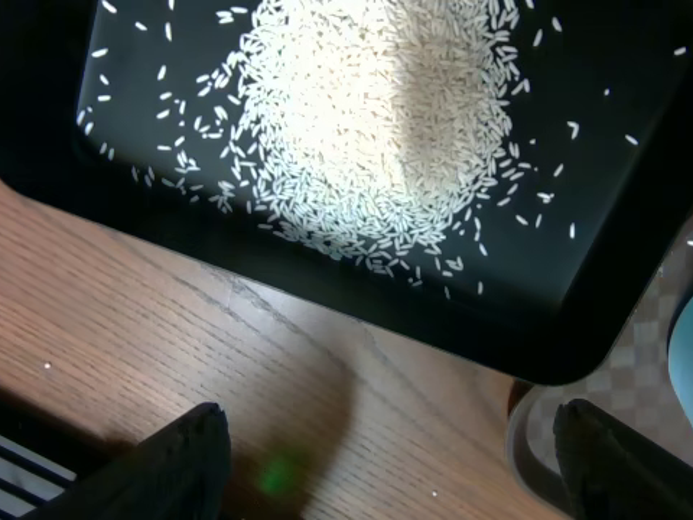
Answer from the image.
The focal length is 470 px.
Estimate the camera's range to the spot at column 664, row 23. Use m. 0.186 m, roughly.
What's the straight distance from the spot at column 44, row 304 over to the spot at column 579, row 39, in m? About 0.289 m, straight-line.
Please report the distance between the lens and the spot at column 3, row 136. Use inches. Estimated at 8.1 in.
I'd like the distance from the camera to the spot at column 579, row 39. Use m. Estimated at 0.192 m.
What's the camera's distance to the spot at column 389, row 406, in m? The depth is 0.254 m.
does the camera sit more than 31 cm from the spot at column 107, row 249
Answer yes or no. no
